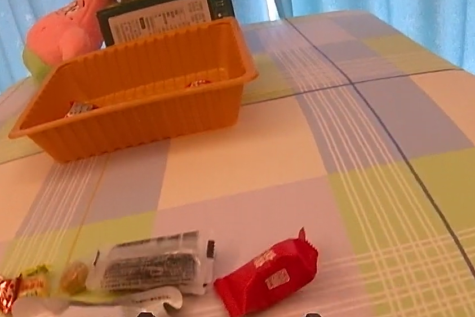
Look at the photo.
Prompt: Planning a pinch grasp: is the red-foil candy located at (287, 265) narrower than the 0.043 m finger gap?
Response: yes

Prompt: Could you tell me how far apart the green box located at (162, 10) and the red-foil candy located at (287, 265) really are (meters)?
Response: ~0.48 m

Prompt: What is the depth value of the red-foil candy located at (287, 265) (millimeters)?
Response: ~239 mm

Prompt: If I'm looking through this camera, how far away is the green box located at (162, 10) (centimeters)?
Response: ~56 cm

